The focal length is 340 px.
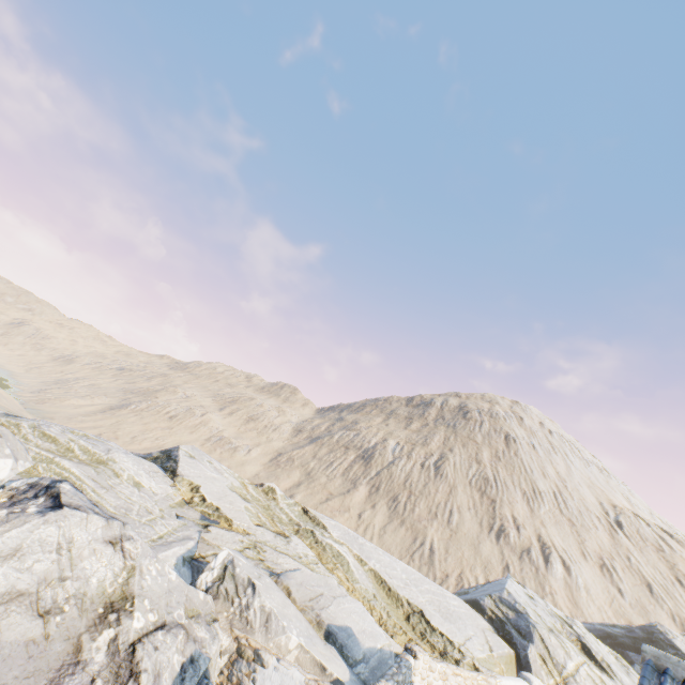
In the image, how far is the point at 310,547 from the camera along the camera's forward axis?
1762 cm

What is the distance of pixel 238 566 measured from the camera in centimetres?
993

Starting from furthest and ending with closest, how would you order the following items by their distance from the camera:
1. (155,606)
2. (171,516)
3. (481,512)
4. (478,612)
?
(481,512), (478,612), (171,516), (155,606)

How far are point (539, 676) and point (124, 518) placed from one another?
69.1 feet

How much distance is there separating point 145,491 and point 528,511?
6028cm

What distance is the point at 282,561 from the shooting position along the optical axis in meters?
14.9

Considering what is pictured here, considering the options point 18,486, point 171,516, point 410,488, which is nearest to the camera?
point 18,486

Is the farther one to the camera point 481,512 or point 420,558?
point 481,512

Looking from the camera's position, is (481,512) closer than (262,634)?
No

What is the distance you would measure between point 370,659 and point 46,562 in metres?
9.90

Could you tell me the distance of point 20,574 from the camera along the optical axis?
626 cm

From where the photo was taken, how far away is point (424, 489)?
190 feet

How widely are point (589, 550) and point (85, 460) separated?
2541 inches

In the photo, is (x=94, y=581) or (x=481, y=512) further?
(x=481, y=512)

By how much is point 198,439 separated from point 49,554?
68.5m

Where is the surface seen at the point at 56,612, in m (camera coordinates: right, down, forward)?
(-5.34, 5.04, 6.39)

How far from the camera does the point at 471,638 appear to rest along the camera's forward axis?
56.4 ft

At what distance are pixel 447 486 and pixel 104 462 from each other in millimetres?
56103

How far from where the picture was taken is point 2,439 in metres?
7.16

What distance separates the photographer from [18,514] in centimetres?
711

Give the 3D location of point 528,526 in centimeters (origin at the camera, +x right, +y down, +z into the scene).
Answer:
(2826, 2794, 5212)

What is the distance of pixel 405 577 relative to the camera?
746 inches

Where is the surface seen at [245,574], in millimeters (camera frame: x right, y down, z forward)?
(-2773, 6633, 9805)
